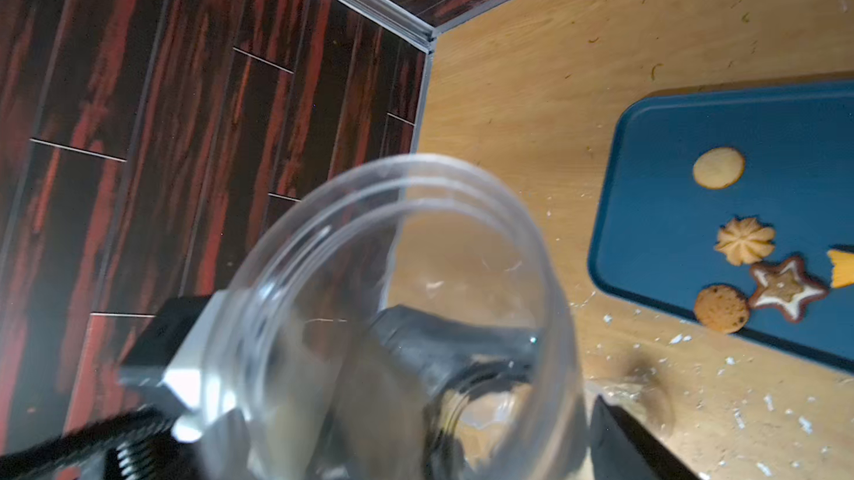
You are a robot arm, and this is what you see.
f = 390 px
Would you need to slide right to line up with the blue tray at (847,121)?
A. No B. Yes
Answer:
B. Yes
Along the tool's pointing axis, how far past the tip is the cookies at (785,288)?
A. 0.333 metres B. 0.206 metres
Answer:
B. 0.206 metres
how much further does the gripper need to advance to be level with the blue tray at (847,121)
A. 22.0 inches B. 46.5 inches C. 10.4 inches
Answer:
C. 10.4 inches
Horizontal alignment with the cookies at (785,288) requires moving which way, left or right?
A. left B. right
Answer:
B. right
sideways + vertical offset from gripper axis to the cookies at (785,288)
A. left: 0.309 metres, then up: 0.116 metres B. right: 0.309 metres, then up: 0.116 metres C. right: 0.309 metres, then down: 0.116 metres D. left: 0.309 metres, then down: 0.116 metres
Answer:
C. right: 0.309 metres, then down: 0.116 metres
